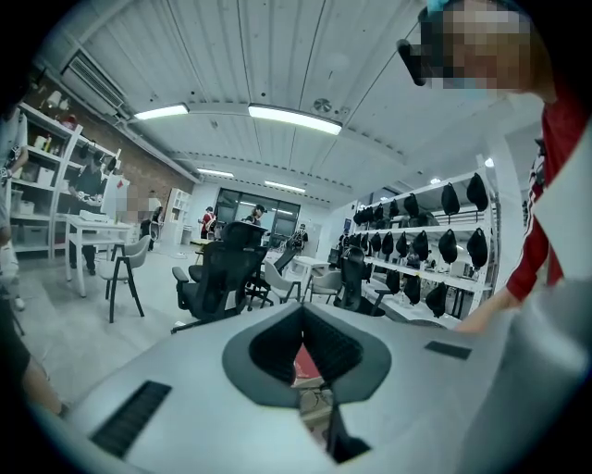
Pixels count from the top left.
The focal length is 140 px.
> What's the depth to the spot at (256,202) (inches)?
Roughly 175.5 in
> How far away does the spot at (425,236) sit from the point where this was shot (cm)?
Roughly 101.7 cm
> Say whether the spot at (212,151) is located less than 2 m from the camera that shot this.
No
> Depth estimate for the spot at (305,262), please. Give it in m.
Roughly 2.324 m
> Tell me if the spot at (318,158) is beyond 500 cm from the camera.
No
